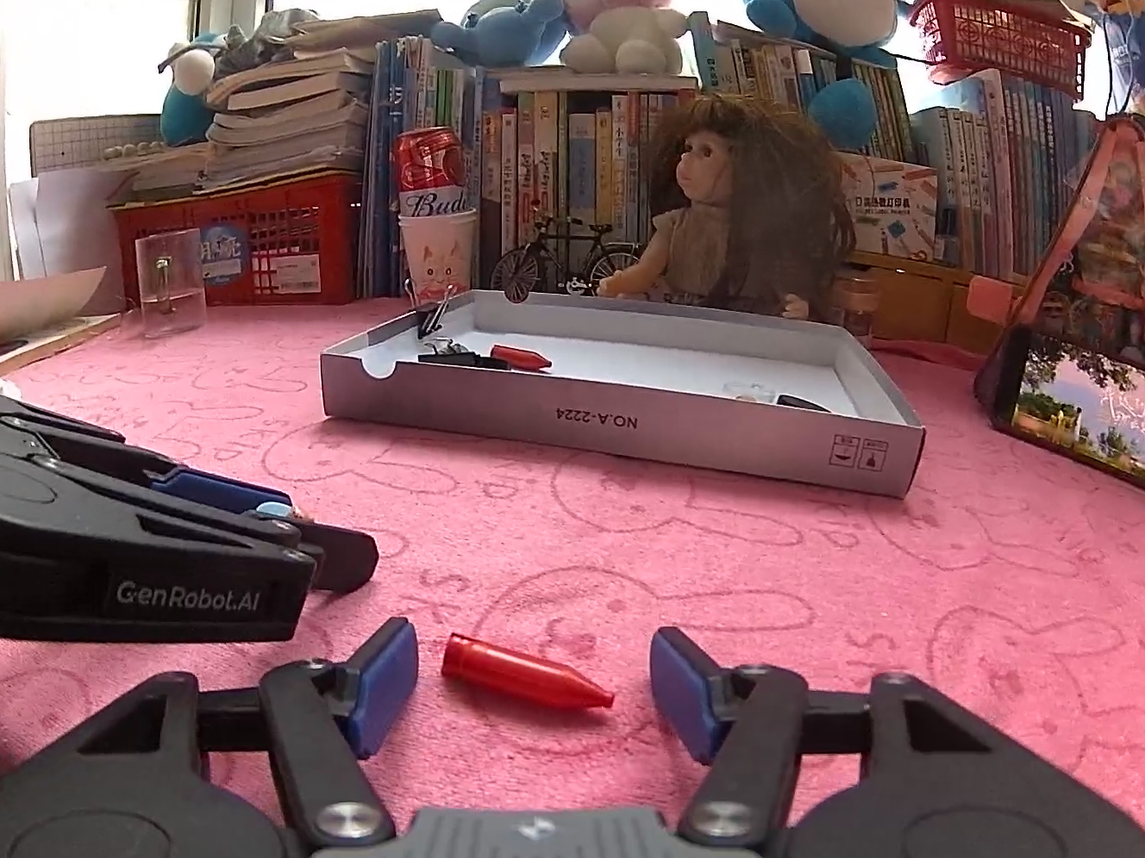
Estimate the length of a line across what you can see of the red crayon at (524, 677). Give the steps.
True span ≈ 4.6 cm
Edge pixels: (443, 654), (613, 703)
Apparent span = √((613 − 443)² + (703 − 654)²) = 177 px
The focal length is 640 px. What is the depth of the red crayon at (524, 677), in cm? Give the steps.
Depth = focal length × true span ÷ apparent span = 640 × 4.6 ÷ 177 = 16.6 cm
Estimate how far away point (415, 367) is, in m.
0.31
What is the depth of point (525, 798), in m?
0.13
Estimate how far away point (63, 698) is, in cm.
14.2
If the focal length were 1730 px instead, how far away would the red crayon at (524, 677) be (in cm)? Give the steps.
Depth = focal length × true span ÷ apparent span = 1730 × 4.6 ÷ 177 = 45.0 cm
